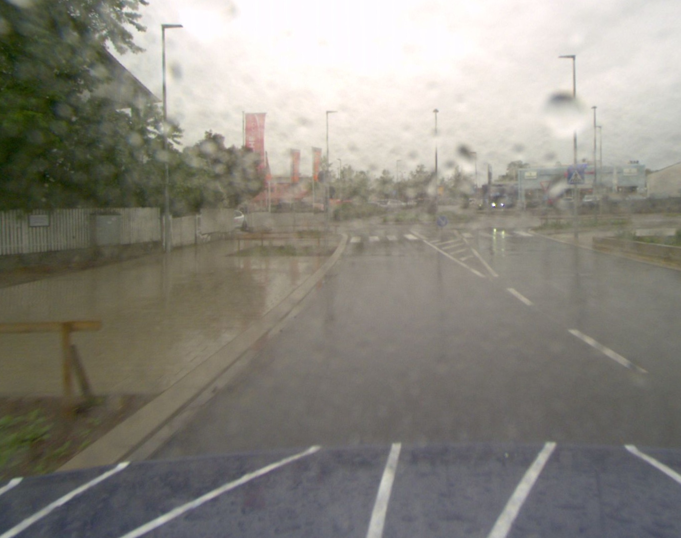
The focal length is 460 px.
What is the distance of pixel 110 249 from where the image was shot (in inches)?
582

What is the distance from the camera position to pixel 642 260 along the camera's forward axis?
11485 millimetres

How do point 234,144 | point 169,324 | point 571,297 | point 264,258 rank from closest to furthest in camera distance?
point 169,324 → point 264,258 → point 571,297 → point 234,144

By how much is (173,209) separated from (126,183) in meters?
1.92

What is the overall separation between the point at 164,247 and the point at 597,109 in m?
27.9

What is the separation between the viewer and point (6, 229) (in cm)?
1309

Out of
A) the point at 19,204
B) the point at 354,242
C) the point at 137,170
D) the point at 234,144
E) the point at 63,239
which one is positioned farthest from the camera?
the point at 234,144

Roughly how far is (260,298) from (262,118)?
24.1m

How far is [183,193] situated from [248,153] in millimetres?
5305

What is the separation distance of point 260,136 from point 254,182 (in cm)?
729

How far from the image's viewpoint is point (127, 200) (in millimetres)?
16562

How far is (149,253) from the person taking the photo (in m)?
16.5

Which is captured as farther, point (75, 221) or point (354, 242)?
point (354, 242)

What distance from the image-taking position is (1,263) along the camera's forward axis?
42.9ft

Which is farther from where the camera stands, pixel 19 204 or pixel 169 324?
pixel 19 204

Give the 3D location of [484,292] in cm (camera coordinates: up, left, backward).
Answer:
(-44, -280, -855)

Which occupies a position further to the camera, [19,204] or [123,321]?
[19,204]

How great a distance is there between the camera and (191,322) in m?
7.30

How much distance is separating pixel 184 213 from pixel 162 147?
15.5 ft

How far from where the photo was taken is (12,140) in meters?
12.6

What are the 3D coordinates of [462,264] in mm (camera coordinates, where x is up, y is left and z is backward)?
(117, -3493, -12629)

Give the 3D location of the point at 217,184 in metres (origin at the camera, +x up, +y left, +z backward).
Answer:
(4.56, 6.38, -25.03)

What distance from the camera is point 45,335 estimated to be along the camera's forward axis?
689 centimetres
